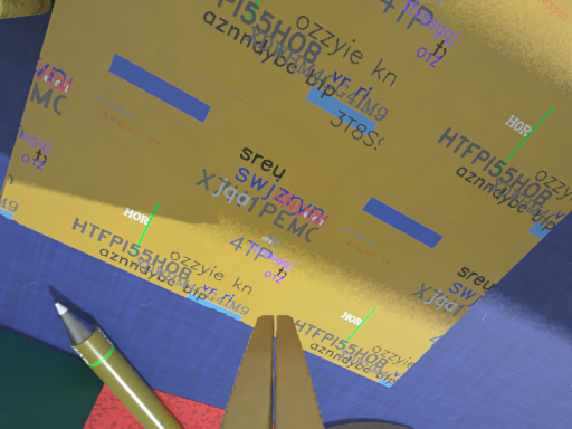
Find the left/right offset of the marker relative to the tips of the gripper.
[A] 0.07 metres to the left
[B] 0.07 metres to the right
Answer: A
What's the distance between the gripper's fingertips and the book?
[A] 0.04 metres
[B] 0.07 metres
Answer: A
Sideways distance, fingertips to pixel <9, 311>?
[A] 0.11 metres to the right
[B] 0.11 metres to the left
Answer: B
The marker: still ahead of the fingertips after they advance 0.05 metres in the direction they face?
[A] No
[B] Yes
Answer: A
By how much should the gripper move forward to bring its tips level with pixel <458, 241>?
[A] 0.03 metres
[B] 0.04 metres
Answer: A
